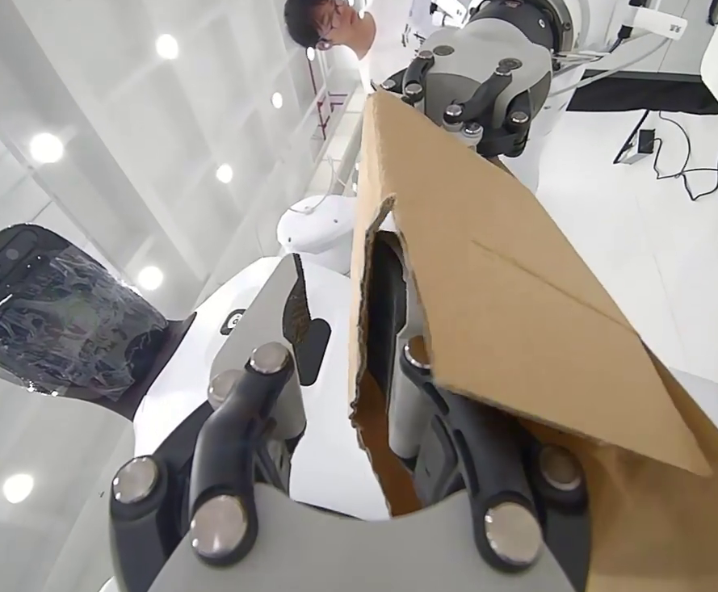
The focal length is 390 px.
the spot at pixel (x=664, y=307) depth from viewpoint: 163 centimeters
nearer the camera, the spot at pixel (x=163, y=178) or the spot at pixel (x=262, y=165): the spot at pixel (x=163, y=178)
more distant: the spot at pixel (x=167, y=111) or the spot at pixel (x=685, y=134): the spot at pixel (x=167, y=111)
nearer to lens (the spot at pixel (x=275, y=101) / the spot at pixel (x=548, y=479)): the spot at pixel (x=548, y=479)
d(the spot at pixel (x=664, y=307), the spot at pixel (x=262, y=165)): 499 centimeters
